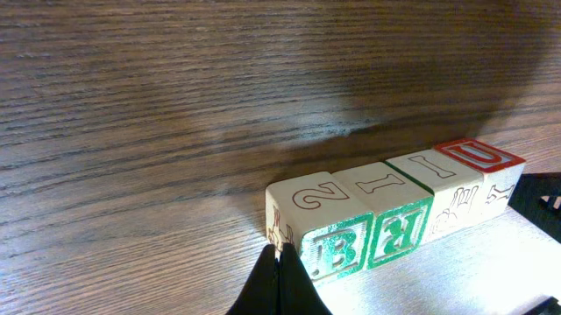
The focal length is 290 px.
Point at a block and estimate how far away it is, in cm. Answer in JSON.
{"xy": [398, 201], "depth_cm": 10.6}
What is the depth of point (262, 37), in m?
0.090
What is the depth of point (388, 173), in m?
0.124
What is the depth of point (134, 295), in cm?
11.1
